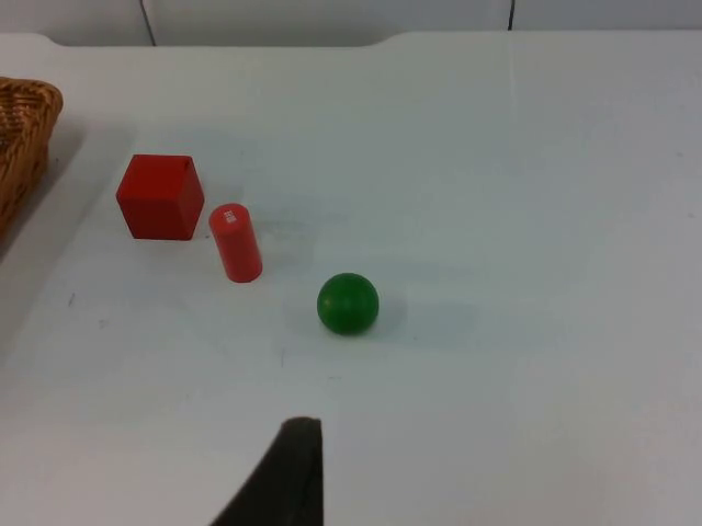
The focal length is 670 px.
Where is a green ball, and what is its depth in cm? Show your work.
Pixel: (348, 304)
Endpoints: (348, 273), (348, 335)
Apparent size = 335 - 273 = 62 px
Physical size ≈ 4.4 cm
Depth = focal length × physical size / apparent size = 670 × 4.4 / 62 = 47.5 cm
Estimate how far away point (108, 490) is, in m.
0.412
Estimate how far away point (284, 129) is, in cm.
63.6
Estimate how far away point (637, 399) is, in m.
0.433
